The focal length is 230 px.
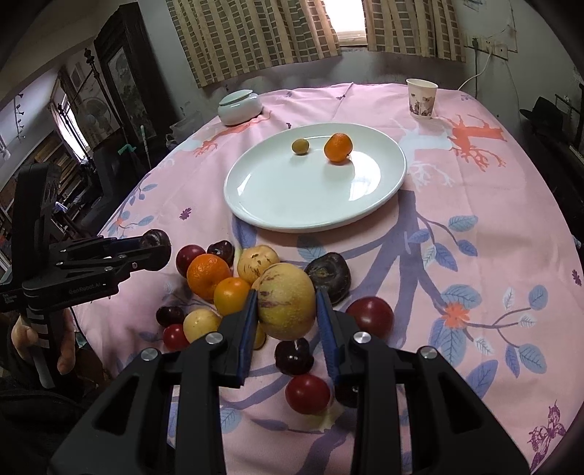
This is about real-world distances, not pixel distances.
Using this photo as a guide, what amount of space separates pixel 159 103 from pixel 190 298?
5.740ft

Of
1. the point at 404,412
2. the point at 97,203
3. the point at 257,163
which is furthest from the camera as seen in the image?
the point at 97,203

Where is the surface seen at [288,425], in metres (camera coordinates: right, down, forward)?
(0.000, 0.139, 0.125)

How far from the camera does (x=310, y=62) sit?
3.051ft

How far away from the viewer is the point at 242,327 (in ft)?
0.280

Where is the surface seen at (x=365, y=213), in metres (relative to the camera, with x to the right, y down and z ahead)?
(0.075, -0.025, 0.212)

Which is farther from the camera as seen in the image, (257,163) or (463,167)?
(257,163)

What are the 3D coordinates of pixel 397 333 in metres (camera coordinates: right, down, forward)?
(0.090, 0.078, 0.158)

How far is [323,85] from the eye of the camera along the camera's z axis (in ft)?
3.337

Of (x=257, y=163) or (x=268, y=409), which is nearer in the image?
(x=268, y=409)

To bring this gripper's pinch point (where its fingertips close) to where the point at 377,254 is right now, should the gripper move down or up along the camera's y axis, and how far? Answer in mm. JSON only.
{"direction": "up", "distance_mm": 20}

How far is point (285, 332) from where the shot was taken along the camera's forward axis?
0.108 metres

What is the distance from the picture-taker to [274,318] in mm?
107

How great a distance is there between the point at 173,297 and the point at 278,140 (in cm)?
30.6

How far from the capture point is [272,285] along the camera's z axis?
0.114 m

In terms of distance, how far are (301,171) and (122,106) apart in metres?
1.974

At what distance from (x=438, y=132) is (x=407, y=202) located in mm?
226

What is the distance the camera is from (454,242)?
0.621 ft

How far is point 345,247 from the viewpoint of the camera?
22.9 cm

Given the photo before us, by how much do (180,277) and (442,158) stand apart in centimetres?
41.5

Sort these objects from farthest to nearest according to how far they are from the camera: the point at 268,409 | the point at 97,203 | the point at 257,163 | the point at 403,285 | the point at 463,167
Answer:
the point at 97,203 → the point at 257,163 → the point at 463,167 → the point at 403,285 → the point at 268,409

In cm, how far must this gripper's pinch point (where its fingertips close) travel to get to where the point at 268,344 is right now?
7.7

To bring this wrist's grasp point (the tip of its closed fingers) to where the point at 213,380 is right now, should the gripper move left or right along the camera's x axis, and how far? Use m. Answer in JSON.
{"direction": "left", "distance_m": 0.025}

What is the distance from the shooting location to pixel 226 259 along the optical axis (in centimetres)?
24.2

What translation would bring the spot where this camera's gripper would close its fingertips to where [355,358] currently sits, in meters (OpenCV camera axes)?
(0.022, 0.006, -0.061)

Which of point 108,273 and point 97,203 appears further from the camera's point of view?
point 97,203

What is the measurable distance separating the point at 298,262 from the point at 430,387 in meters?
0.191
